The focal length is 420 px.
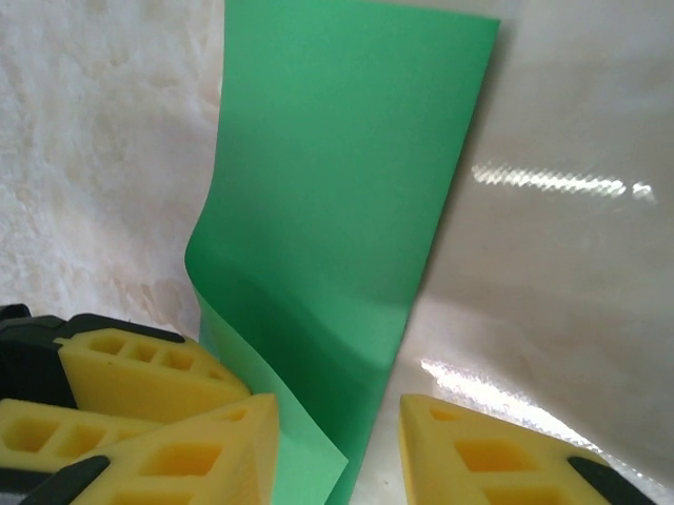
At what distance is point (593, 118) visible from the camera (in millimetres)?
78

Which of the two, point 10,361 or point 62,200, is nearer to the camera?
point 10,361

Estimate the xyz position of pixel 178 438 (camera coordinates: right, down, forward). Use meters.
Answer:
(-0.027, 0.031, 0.070)

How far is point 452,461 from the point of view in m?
0.062

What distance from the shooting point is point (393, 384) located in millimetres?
122

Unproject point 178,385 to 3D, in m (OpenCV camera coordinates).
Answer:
(-0.048, 0.039, 0.125)

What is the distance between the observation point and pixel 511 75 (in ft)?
0.279

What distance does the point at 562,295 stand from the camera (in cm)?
8.7

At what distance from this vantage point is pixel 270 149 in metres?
0.134

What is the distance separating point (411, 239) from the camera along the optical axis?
0.353 ft

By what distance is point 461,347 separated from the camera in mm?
105

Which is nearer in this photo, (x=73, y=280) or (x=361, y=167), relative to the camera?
(x=361, y=167)

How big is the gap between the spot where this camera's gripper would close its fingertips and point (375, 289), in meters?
0.037

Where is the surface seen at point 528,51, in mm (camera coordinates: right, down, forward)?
(38, -41, 82)

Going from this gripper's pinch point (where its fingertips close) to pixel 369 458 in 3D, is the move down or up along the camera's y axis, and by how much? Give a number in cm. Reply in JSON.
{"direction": "down", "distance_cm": 3.0}

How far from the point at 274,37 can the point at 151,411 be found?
119 millimetres

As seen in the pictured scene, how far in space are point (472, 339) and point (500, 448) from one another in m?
0.035

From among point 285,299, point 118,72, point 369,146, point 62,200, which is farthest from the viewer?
point 62,200

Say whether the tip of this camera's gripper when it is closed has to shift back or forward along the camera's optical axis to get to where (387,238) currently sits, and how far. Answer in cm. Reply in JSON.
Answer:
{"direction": "forward", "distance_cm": 1.9}

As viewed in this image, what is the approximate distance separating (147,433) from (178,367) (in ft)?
0.231

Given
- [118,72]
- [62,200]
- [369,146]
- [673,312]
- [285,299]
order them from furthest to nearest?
1. [62,200]
2. [118,72]
3. [285,299]
4. [369,146]
5. [673,312]

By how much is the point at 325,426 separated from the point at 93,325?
0.086 meters

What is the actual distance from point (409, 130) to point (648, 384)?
0.074 m

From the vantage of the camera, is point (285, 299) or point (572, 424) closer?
point (572, 424)

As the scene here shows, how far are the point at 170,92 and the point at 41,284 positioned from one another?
0.869ft

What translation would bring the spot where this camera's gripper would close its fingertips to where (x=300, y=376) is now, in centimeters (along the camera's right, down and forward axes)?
(-1.3, 0.6, 5.0)

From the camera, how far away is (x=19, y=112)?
28.6 cm
